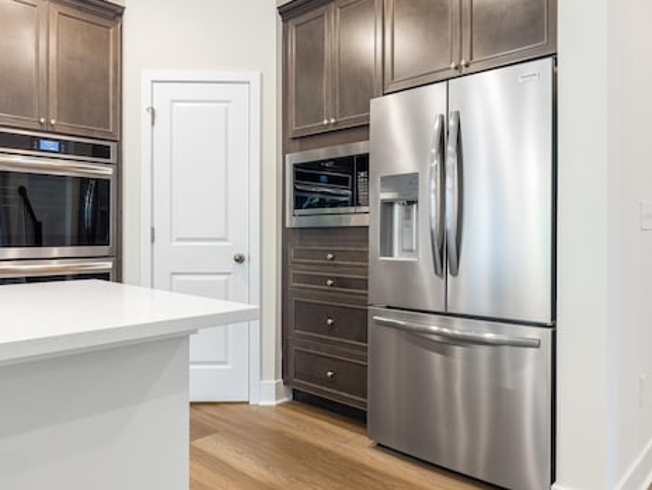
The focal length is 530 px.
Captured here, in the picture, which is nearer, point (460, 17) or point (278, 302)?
point (460, 17)

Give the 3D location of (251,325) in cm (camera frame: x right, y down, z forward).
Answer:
(-48, 52, 341)

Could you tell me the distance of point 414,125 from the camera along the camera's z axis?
2498 millimetres

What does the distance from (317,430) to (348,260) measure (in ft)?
3.19

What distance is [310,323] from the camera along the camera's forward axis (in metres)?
3.29

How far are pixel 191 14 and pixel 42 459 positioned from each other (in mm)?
3016

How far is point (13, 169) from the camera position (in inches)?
121

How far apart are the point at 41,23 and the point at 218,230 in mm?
1598

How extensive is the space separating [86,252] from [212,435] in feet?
4.63

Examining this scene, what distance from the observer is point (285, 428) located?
9.72 feet

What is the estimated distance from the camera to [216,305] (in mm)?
1381

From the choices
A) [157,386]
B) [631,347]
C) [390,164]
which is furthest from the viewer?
[390,164]

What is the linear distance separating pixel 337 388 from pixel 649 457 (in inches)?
63.0

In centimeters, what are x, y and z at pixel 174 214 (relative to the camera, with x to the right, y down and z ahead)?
(-98, -20, 344)

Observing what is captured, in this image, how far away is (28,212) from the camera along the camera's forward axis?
10.3 ft

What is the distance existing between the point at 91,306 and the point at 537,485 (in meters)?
1.77

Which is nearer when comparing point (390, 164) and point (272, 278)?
point (390, 164)

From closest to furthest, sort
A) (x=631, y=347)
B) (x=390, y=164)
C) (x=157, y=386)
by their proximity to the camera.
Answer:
(x=157, y=386), (x=631, y=347), (x=390, y=164)

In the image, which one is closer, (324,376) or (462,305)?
(462,305)

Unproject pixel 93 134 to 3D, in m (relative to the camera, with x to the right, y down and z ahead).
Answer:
(-1.47, -0.70, 3.39)

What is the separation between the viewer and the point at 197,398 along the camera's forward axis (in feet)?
11.2

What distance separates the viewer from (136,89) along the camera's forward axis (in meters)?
3.46

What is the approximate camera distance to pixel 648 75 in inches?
93.3
